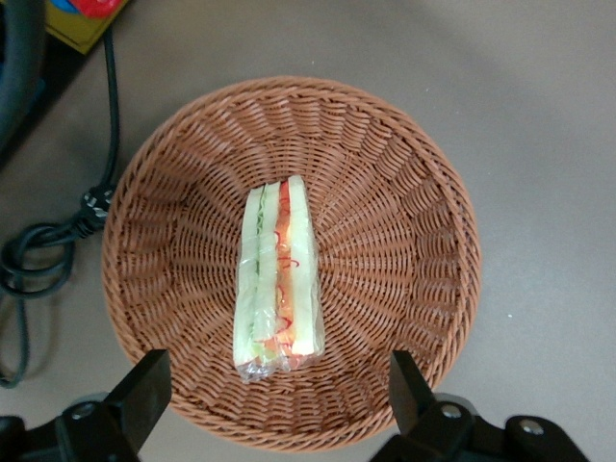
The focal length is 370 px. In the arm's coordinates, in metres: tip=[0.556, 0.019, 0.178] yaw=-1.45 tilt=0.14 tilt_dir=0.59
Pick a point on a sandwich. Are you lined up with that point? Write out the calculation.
Sandwich: at (277, 279)
Spot straight below the gripper: (295, 319)
Offset right in the picture ≈ -0.014 m
Offset up in the picture ≈ 0.021 m
Picture right, in the arm's axes = (cos(yaw), sin(yaw)) = (cos(-1.45), sin(-1.45)) = (0.121, -0.993)
Picture up, in the arm's axes = (-sin(yaw), cos(yaw)) = (0.993, 0.121)
Move = offset right × picture right + offset up × picture up = -0.014 × (0.121, -0.993) + 0.021 × (0.993, 0.121) = (0.019, 0.016) m
New position = tip + move = (0.556, 0.019) + (0.019, 0.016) = (0.575, 0.035) m
Length of the move = √(0.019² + 0.016²) = 0.025 m
Lined up (within 0.02 m)? 0.025 ≥ 0.02, so no
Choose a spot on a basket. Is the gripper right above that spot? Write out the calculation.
Basket: at (404, 192)
Spot straight below the gripper: (295, 319)
Offset right in the picture ≈ 0.083 m
Offset up in the picture ≈ 0.081 m
Picture right, in the arm's axes = (cos(yaw), sin(yaw)) = (cos(-1.45), sin(-1.45)) = (0.121, -0.993)
Picture up, in the arm's axes = (-sin(yaw), cos(yaw)) = (0.993, 0.121)
Move = offset right × picture right + offset up × picture up = 0.083 × (0.121, -0.993) + 0.081 × (0.993, 0.121) = (0.090, -0.073) m
New position = tip + move = (0.556, 0.019) + (0.090, -0.073) = (0.646, -0.054) m
Length of the move = √(0.090² + (-0.073)²) = 0.116 m
Lined up (within 0.02 m)? 0.116 ≥ 0.02, so no
